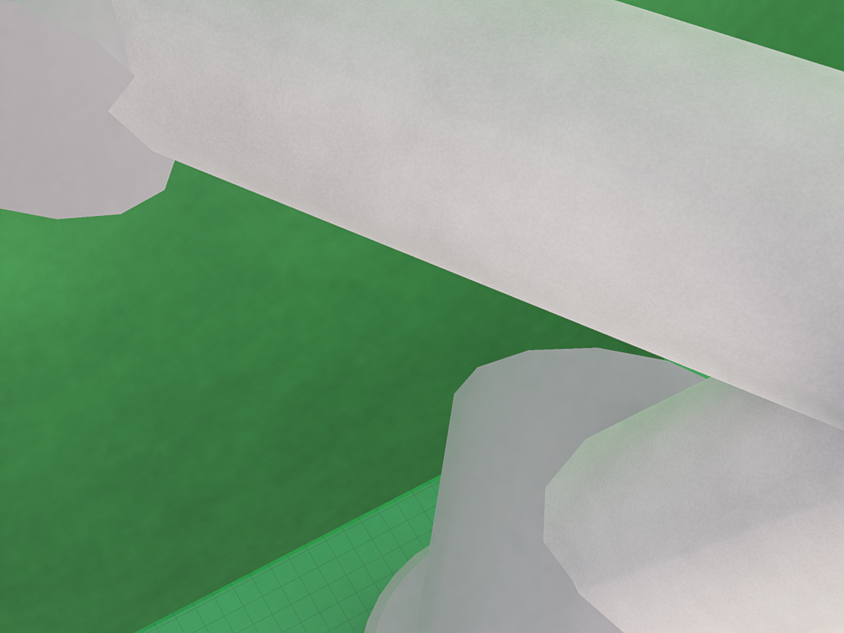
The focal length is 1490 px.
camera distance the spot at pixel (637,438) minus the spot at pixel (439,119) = 2.5 inches
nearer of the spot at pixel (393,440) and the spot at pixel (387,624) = the spot at pixel (387,624)
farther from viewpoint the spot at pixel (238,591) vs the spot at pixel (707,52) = the spot at pixel (238,591)
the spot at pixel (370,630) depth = 21.3 inches
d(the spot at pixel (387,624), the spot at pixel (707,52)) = 11.6 inches
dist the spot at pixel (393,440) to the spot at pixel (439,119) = 33.5 inches
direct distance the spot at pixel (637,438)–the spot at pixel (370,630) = 7.7 inches
